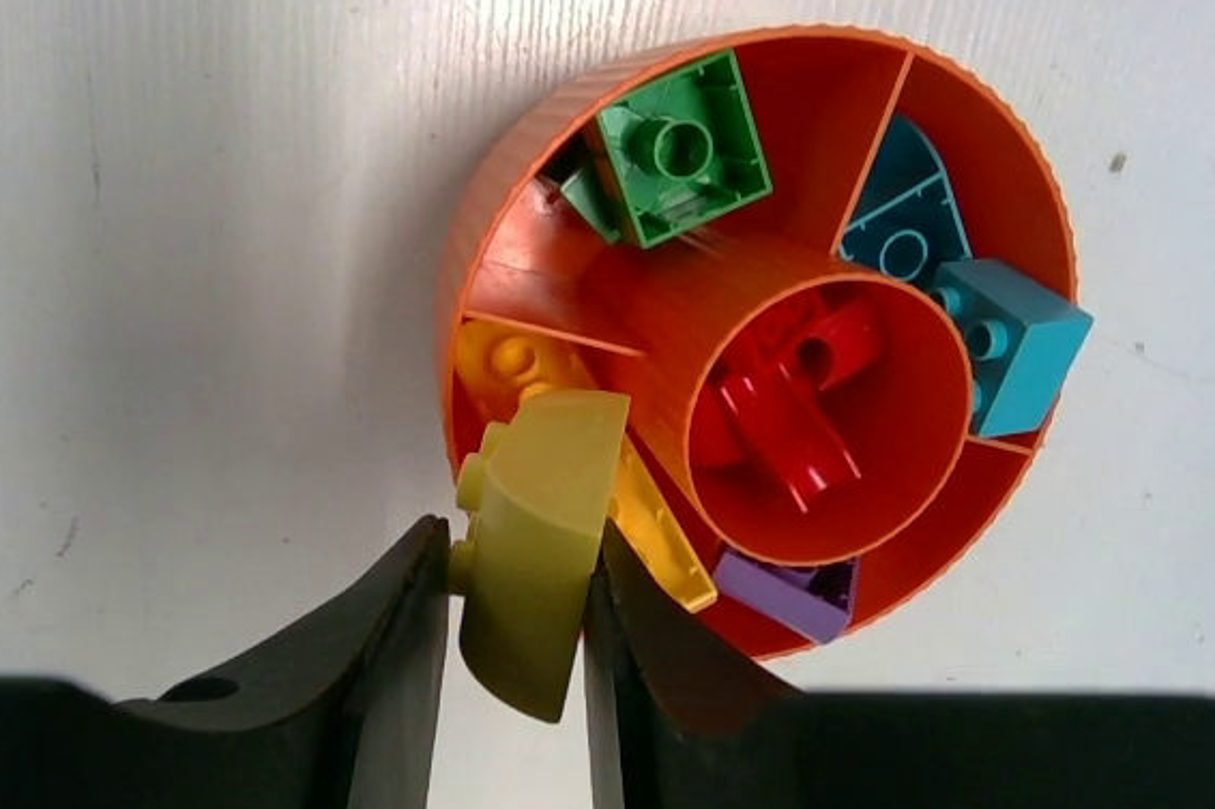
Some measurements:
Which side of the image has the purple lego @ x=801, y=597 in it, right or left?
Right.
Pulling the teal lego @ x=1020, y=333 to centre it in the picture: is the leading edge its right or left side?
Left.
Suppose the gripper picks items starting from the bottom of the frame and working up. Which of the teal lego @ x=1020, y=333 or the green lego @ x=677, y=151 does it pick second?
The green lego.
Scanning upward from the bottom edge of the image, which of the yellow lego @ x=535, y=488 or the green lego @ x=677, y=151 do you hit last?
The green lego.
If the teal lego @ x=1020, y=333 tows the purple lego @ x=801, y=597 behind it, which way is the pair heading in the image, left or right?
Right.
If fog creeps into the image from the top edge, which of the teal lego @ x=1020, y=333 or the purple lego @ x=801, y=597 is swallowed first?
The teal lego.
